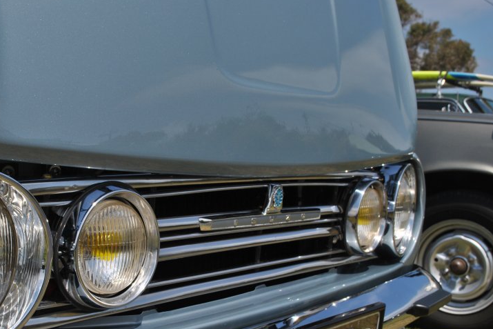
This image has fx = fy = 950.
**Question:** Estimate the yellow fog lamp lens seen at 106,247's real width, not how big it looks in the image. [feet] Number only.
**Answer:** 0.5

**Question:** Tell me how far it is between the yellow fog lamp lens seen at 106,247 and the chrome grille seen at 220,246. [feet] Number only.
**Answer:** 0.7

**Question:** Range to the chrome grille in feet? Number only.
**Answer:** 4.8

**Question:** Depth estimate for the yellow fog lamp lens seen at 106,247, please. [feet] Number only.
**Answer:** 4.3

